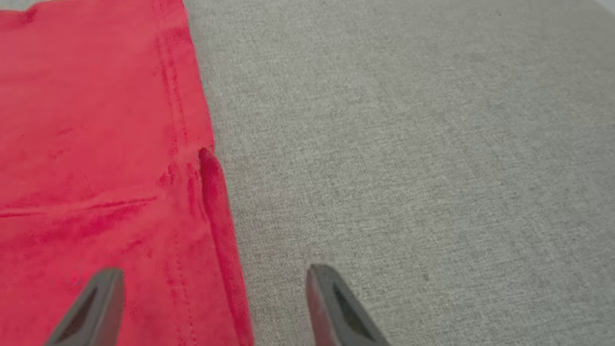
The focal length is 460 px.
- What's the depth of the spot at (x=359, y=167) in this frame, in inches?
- 8.0 inches
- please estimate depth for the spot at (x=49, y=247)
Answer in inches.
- 6.3 inches
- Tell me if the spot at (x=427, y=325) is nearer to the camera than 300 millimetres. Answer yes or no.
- yes
